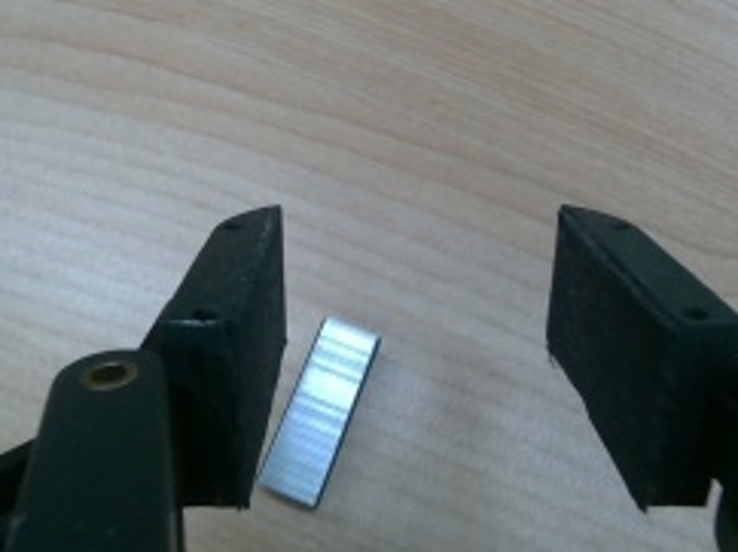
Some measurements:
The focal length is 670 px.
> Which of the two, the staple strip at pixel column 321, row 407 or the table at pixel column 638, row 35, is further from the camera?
The table is deeper.
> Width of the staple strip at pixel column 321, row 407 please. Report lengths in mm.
Approximately 12 millimeters.
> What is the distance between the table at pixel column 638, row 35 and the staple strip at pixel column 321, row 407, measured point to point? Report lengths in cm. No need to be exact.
The distance is about 13 centimeters.
